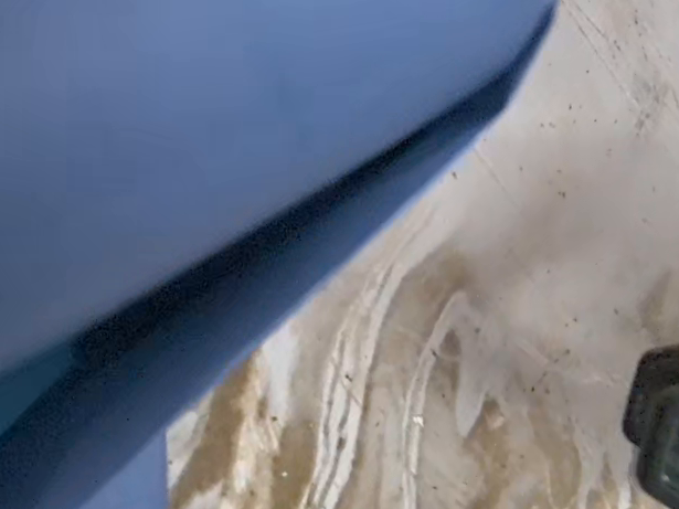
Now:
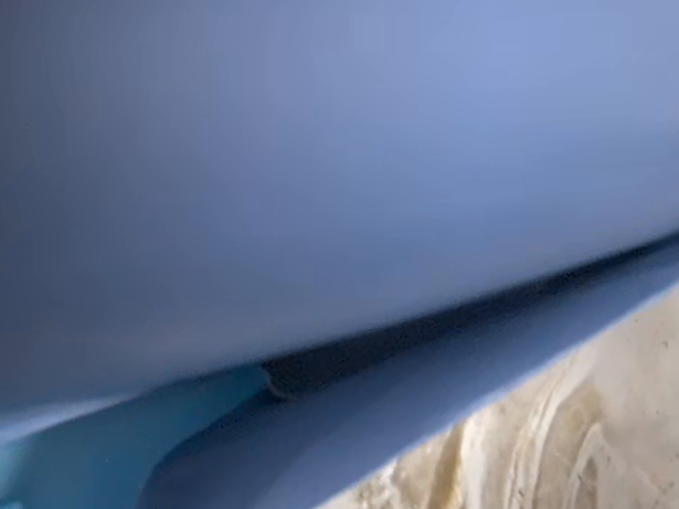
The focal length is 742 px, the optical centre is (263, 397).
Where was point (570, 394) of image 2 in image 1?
[422, 260]
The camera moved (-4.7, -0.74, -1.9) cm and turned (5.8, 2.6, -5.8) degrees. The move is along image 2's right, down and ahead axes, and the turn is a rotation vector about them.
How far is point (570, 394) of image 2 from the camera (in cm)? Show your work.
Same point in image 1: (422, 260)
Lens distortion: small, but non-square pixels can throw off triangulation
Depth ≈ 18.3 cm
